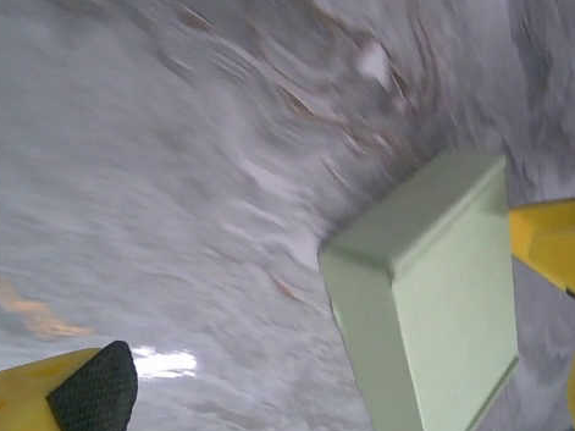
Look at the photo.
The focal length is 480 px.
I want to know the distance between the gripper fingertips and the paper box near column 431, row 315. About 14.1cm.
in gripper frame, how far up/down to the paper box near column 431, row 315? Down: 7.7cm.
